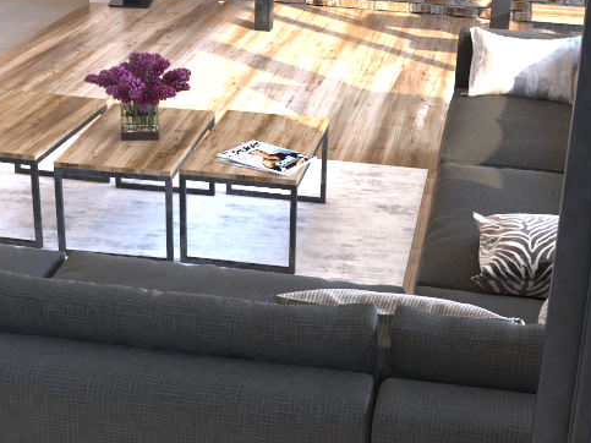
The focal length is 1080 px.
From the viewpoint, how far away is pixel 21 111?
13.5ft

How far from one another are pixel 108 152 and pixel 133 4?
3.73m

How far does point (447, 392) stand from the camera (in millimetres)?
2013

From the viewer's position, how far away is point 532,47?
4364 millimetres

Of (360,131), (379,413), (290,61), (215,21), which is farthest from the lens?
(215,21)

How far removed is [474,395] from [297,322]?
0.36 m

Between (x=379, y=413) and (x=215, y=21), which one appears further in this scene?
(x=215, y=21)

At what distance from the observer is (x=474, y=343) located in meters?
2.01

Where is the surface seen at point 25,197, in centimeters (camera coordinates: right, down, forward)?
(-104, -9, 427)

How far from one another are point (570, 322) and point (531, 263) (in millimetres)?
2172

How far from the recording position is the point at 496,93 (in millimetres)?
4401

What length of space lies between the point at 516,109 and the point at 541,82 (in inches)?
7.7

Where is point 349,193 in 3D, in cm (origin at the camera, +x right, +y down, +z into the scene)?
(22, -11, 438)

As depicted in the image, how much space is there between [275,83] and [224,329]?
12.5 feet

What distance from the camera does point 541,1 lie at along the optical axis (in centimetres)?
716

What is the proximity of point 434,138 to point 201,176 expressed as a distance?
67.6 inches

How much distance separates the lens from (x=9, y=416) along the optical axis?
2.11 meters

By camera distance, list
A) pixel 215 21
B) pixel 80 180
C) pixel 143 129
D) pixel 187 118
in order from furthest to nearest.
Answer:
pixel 215 21 → pixel 80 180 → pixel 187 118 → pixel 143 129

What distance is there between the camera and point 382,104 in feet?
18.0

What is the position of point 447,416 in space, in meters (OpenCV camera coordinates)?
(0.27, 0.35, 1.95)

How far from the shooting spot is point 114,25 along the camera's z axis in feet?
22.3

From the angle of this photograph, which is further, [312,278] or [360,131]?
[360,131]

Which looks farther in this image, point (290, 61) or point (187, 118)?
point (290, 61)
